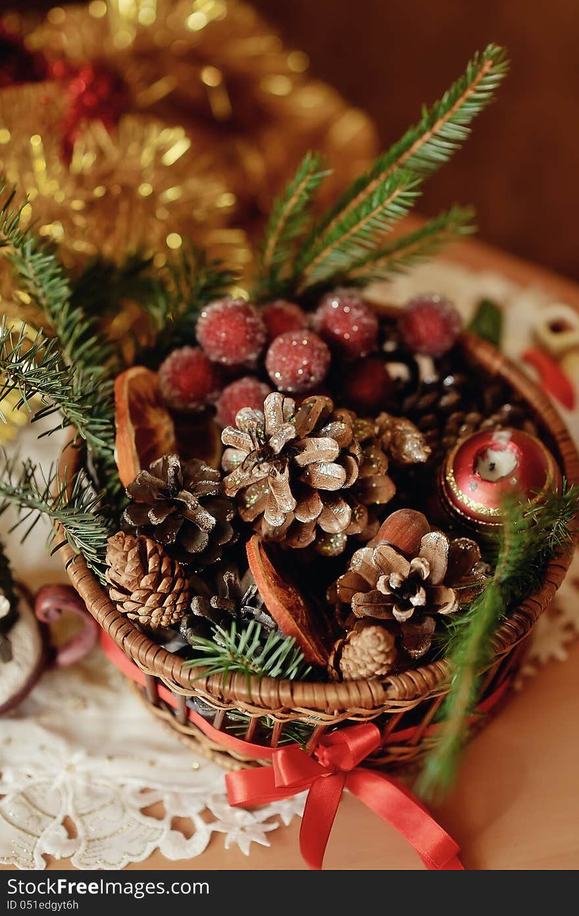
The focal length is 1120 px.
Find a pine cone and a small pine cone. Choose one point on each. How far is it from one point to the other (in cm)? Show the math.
Pine cone: at (302, 472), depth ≈ 45.2 cm
Small pine cone: at (146, 581), depth ≈ 43.3 cm
Offset across the image ≈ 7.3 cm
Depth offset = 45.2 - 43.3 = 1.9 cm
Total distance = √(offset across the image² + depth offset²) = √(7.3² + 1.9²) = 7.5 cm
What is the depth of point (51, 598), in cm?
49.5
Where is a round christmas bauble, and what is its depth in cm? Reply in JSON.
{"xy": [494, 474], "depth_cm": 48.3}
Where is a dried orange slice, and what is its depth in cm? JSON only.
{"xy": [140, 422], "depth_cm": 48.4}
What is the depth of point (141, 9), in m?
0.652
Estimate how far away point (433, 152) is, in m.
0.509
